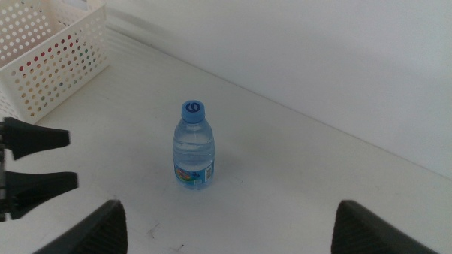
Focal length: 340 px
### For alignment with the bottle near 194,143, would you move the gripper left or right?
left

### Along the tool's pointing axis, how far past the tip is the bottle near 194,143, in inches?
approx. 13.3 in

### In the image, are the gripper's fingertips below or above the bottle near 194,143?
below

